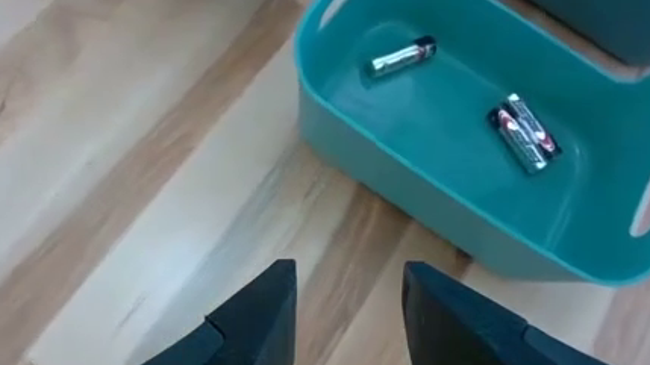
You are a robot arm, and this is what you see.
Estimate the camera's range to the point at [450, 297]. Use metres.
0.084
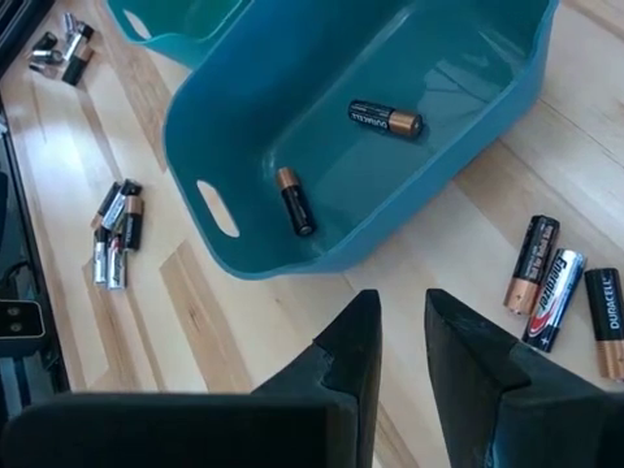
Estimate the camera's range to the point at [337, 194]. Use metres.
0.280
